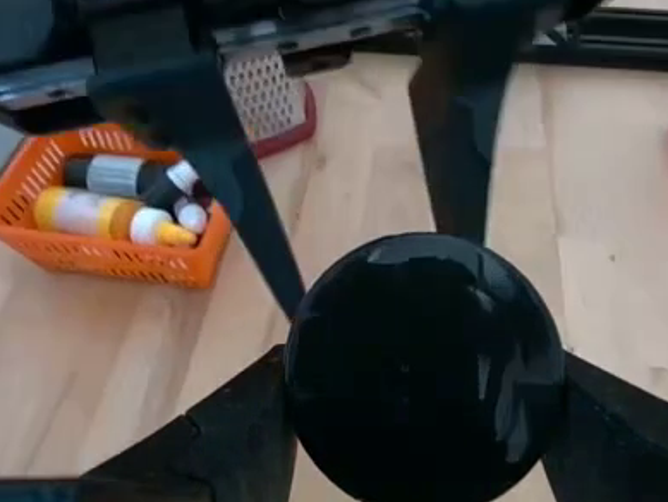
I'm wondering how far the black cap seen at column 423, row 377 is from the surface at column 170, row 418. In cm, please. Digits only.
27.1
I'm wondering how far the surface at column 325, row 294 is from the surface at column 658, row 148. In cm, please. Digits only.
45.2
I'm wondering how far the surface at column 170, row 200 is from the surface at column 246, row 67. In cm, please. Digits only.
10.9
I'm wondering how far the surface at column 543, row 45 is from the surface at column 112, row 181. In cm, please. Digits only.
39.3
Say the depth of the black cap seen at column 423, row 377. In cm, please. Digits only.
8.7
